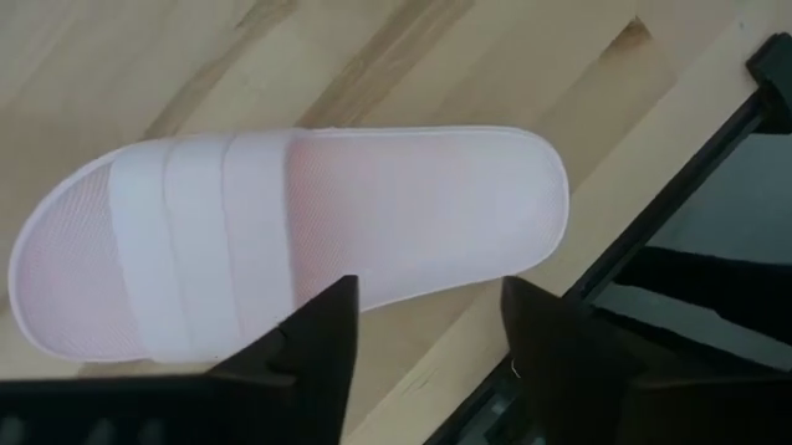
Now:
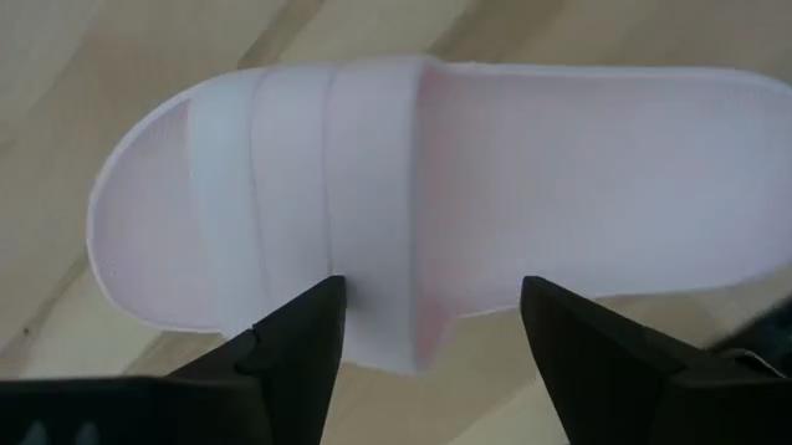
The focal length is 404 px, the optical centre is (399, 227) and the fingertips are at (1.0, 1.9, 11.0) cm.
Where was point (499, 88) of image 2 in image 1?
[353, 146]
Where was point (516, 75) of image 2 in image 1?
[364, 136]
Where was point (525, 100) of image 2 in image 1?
[372, 153]
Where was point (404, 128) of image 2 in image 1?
[278, 183]
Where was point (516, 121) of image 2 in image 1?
[368, 168]
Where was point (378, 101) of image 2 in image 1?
[258, 164]
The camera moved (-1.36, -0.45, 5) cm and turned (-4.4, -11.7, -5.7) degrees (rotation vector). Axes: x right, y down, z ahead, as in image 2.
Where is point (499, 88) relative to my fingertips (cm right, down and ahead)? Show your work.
Same point in image 1: (353, 146)
Lens distortion: small
Without the rotation = (353, 146) rotated by (4.4, 11.7, 5.7) degrees = (446, 113)
Parallax in x = 446 - 499 = -53 px
Pixels from centre = 446 - 399 = 47 px
Depth = (focal length * move right - pixels from centre * move ahead) / parallax = (404 * (-1.36) - 47 * 5) / (-53) = (-549.44 - 235) / (-53) = -784.44 / (-53) = 14.8 cm
Right of the camera = (x - centre x) * depth / focal length = (499 - 399) * 14.8 / 404 = 3.7 cm
Down from the camera = (y - centre y) * depth / focal length = (88 - 227) * 14.8 / 404 = -5.1 cm
From the fingertips = (right, down, depth) - fingertips = (3.7, -5.1, 14.8) - (1.0, 1.9, 11.0) = (2.7, -7.0, 3.8) cm
Between the fingers? no
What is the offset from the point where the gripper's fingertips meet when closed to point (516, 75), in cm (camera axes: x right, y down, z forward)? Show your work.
Same point in image 1: (364, 136)
Lens distortion: small
Without the rotation = (364, 136) rotated by (4.4, 11.7, 5.7) degrees = (458, 103)
Parallax in x = 458 - 516 = -58 px
Pixels from centre = 458 - 399 = 59 px
Depth = (focal length * move right - pixels from centre * move ahead) / parallax = (404 * (-1.36) - 59 * 5) / (-58) = (-549.44 - 295) / (-58) = -844.44 / (-58) = 14.6 cm
Right of the camera = (x - centre x) * depth / focal length = (516 - 399) * 14.6 / 404 = 4.2 cm
Down from the camera = (y - centre y) * depth / focal length = (75 - 227) * 14.6 / 404 = -5.5 cm
From the fingertips = (right, down, depth) - fingertips = (4.2, -5.5, 14.6) - (1.0, 1.9, 11.0) = (3.2, -7.4, 3.6) cm
Between the fingers? no
